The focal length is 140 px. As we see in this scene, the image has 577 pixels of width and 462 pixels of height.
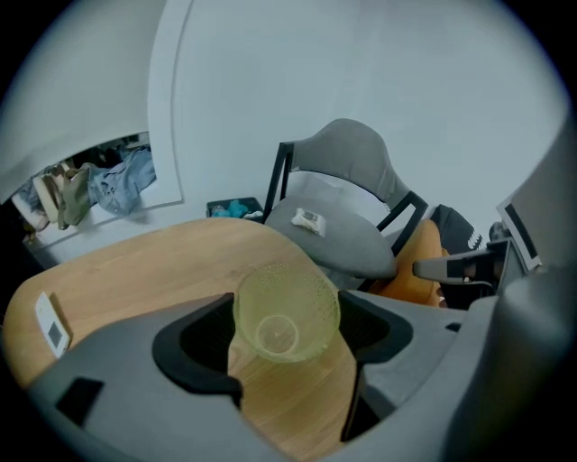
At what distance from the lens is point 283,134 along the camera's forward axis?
664 millimetres

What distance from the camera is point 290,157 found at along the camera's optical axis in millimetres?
440

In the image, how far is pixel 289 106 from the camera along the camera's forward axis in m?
0.565

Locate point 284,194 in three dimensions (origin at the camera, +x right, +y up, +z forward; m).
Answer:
(-0.013, 0.142, 0.559)

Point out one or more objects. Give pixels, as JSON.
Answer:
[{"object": "cup", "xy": [287, 310]}]

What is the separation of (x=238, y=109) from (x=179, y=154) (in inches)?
12.76

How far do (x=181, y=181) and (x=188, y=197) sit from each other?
91 mm

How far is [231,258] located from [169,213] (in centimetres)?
62.4

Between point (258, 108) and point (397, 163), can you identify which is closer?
point (258, 108)

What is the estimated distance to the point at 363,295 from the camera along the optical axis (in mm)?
69

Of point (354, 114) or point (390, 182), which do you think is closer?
point (390, 182)

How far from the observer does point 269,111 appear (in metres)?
0.539

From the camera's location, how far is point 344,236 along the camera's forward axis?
37.9 centimetres

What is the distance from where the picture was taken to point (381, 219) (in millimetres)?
771

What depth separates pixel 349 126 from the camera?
48.1cm

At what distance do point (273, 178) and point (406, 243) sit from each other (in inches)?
19.31

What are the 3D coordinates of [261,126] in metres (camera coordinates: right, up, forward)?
(-0.127, 0.506, 0.576)

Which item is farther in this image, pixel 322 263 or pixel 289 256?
pixel 322 263
